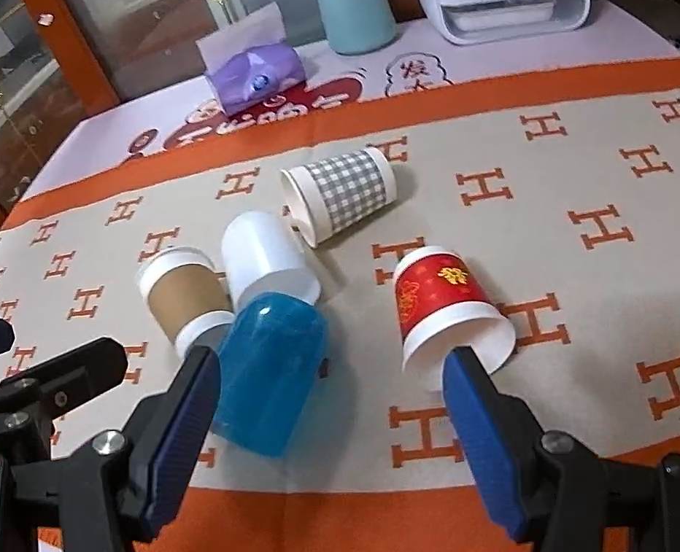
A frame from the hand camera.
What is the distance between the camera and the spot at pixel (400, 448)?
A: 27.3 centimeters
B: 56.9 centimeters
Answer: A: 27.3 centimeters
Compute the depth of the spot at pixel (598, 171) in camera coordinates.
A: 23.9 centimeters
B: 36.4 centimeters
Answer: B: 36.4 centimeters
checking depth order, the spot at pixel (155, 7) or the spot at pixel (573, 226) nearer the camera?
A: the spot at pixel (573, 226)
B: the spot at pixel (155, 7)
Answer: A: the spot at pixel (573, 226)
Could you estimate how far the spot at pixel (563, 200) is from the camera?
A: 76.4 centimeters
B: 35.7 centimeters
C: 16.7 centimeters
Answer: B: 35.7 centimeters
